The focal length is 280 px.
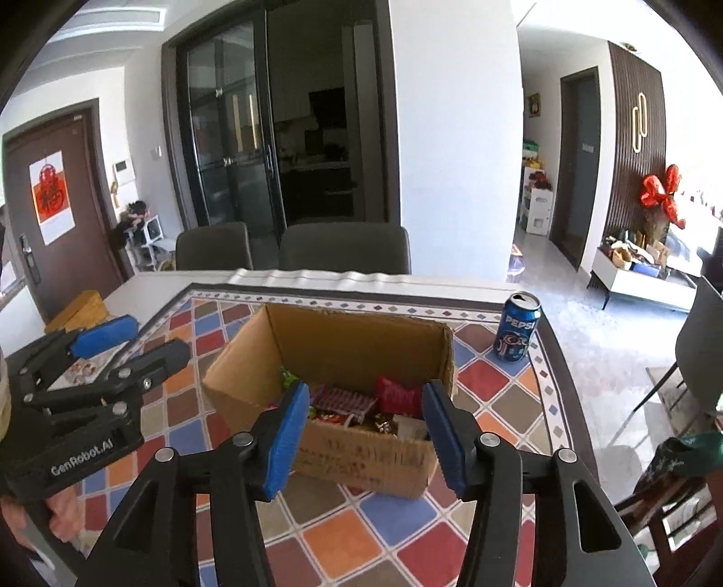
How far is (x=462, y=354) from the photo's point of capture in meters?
0.454

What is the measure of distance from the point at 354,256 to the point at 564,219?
3.183 metres

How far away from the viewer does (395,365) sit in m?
0.338

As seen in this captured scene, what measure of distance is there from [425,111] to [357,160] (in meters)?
0.543

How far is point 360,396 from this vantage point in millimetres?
362

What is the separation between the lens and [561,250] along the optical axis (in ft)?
8.454

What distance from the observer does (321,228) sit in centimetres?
74.0

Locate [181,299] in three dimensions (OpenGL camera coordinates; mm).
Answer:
(-532, 34, -680)

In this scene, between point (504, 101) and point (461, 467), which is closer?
point (461, 467)

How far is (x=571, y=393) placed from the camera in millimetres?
348

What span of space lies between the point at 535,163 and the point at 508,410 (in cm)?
375.1

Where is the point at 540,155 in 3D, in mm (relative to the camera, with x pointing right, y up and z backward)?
(2343, 2083, -2753)

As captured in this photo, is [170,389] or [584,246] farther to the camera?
[584,246]

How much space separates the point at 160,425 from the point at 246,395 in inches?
8.57

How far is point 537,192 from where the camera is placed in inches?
104.47

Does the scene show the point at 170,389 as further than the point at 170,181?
No

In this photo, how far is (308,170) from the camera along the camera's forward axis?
248.1 cm
